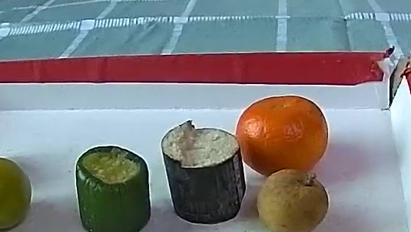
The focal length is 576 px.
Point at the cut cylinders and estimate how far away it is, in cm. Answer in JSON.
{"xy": [113, 192], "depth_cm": 23.9}
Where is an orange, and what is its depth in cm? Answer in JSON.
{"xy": [283, 135], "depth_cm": 25.8}
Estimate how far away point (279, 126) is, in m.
0.259
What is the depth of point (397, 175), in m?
0.260
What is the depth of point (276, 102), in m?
0.271
